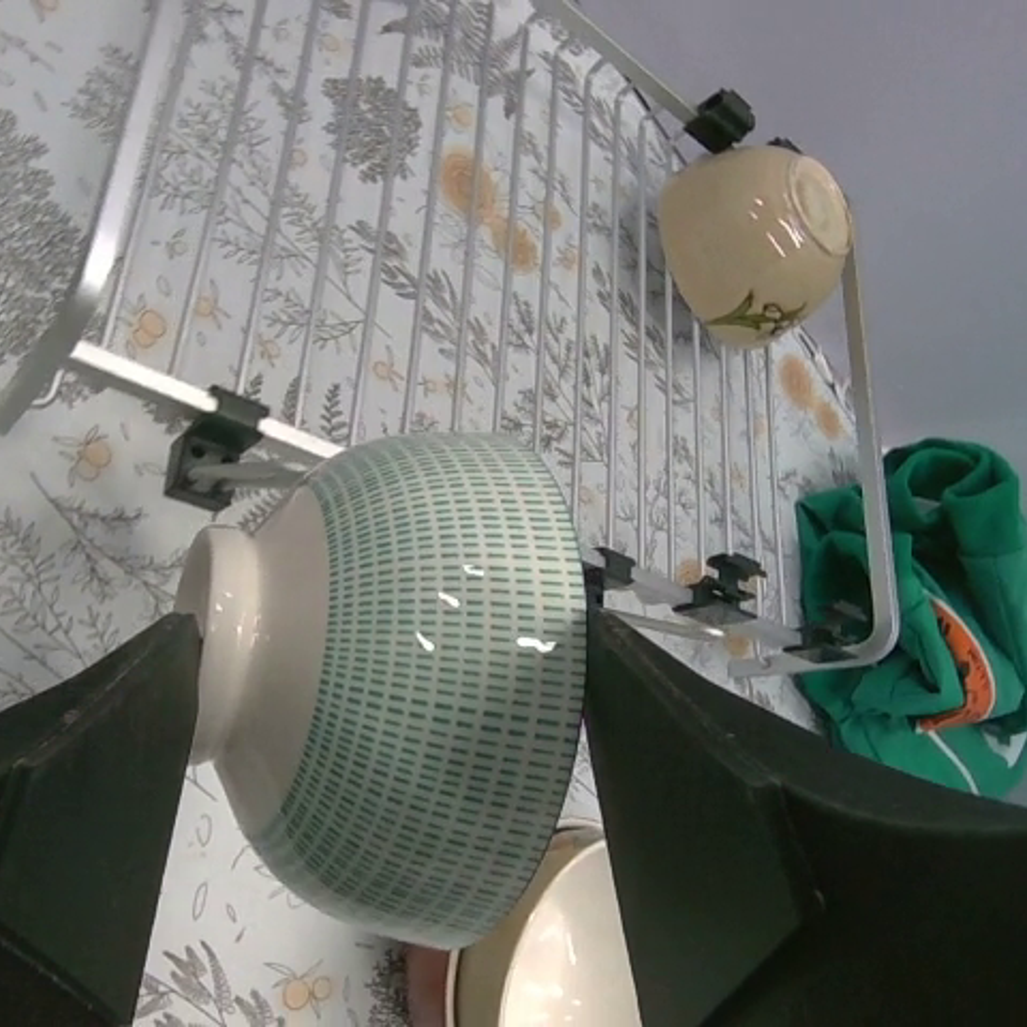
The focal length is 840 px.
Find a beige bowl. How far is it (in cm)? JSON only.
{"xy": [756, 230], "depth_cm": 44.1}
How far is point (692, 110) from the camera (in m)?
0.476
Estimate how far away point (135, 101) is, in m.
0.227
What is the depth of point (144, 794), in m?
0.110
